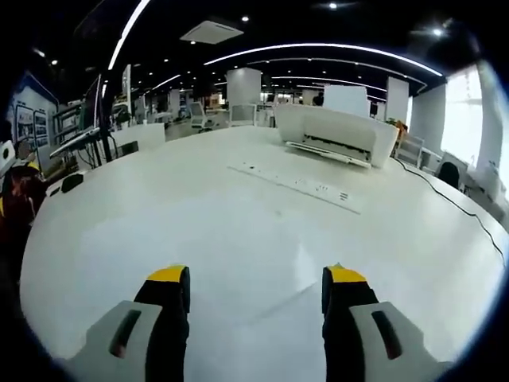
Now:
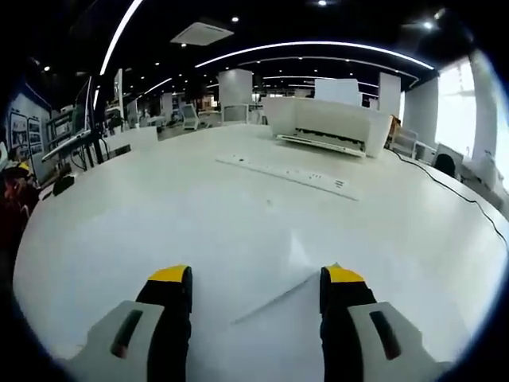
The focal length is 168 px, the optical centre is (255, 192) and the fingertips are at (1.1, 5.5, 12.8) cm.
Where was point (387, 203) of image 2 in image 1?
[388, 217]
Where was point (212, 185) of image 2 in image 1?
[223, 194]
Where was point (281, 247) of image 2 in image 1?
[288, 258]
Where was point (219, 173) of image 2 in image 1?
[227, 179]
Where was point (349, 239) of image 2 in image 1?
[350, 252]
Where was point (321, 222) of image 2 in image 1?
[325, 235]
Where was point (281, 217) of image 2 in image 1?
[288, 228]
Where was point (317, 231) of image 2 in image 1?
[322, 243]
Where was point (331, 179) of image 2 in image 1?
[336, 191]
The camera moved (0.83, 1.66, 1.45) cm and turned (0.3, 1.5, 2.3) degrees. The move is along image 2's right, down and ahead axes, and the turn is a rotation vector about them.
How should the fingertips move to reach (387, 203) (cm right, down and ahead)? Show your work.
Same point in image 1: (388, 217)
Lens distortion: too large to triangulate
Depth by eye ≈ 20.8 cm
Right of the camera ≈ 21.4 cm
Down from the camera ≈ 1.7 cm
From the fingertips = (right, down, depth) - fingertips = (21.4, 1.7, 20.8) - (1.1, 5.5, 12.8) = (20.3, -3.8, 8.0) cm
Between the fingers? no
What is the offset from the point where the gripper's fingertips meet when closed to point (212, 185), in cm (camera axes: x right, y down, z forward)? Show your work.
Same point in image 1: (223, 194)
Lens distortion: small
Without the rotation = (223, 194) rotated by (-0.3, -1.5, -2.3) degrees = (219, 196)
Disparity in y = 196 - 185 = 11 px
Pixels from centre = 196 - 192 = 4 px
Depth = (focal length * move down - pixels from centre * move ahead) / disparity = (168 * 1.66 - 4 * 1.45) / 11 = (278.88 - 5.8) / 11 = 273.08 / 11 = 24.8 cm
Right of the camera = (x - centre x) * depth / focal length = (212 - 255) * 24.8 / 168 = -6.3 cm
Down from the camera = (y - centre y) * depth / focal length = (185 - 192) * 24.8 / 168 = -1.0 cm
From the fingertips = (right, down, depth) - fingertips = (-6.3, -1.0, 24.8) - (1.1, 5.5, 12.8) = (-7.4, -6.5, 12.0) cm
Between the fingers? no
